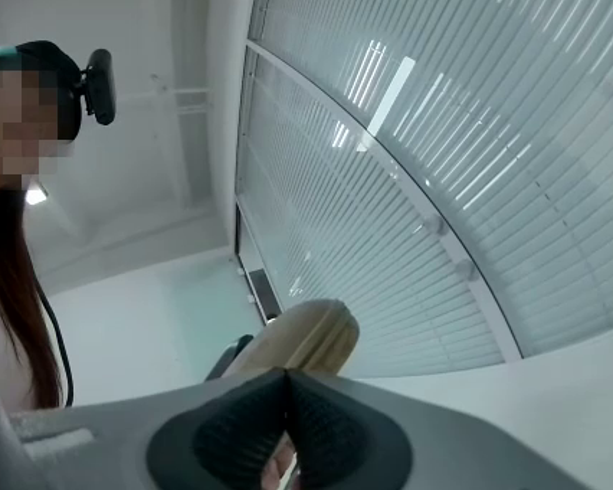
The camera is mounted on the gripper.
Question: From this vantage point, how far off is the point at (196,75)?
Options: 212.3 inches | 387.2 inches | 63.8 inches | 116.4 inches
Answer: 63.8 inches

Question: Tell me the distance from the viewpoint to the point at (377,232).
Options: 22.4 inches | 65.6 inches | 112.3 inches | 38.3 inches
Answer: 22.4 inches

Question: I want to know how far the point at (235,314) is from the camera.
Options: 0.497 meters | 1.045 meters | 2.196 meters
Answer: 2.196 meters

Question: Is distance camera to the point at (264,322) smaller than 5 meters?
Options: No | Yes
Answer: Yes

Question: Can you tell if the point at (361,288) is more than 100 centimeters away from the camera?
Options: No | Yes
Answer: No

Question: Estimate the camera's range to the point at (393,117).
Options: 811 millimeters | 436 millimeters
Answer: 436 millimeters

